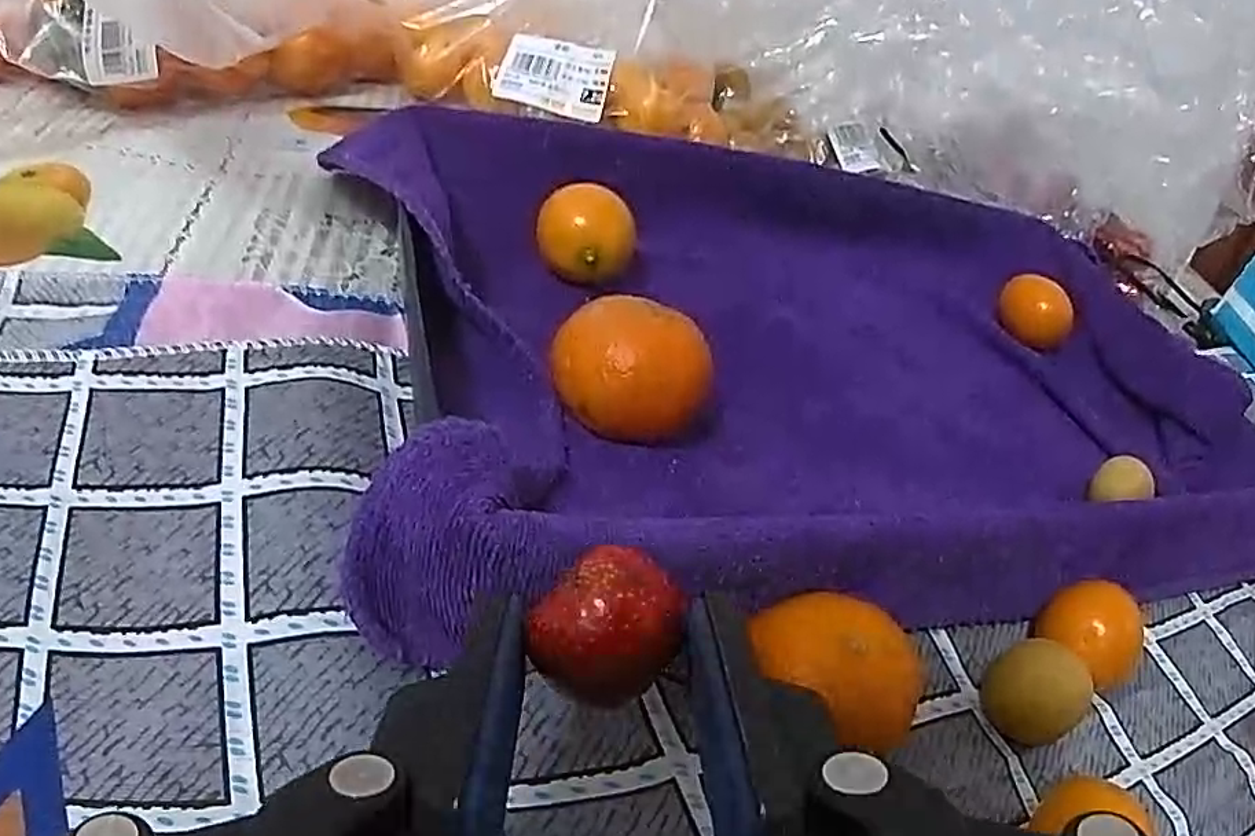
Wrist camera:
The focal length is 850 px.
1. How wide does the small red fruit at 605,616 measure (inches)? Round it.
1
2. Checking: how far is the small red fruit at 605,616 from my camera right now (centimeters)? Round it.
12
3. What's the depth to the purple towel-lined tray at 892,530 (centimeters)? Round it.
18
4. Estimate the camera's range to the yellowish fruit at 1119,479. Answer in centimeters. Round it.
25
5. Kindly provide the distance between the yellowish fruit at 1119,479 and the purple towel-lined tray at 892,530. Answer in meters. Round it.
0.13
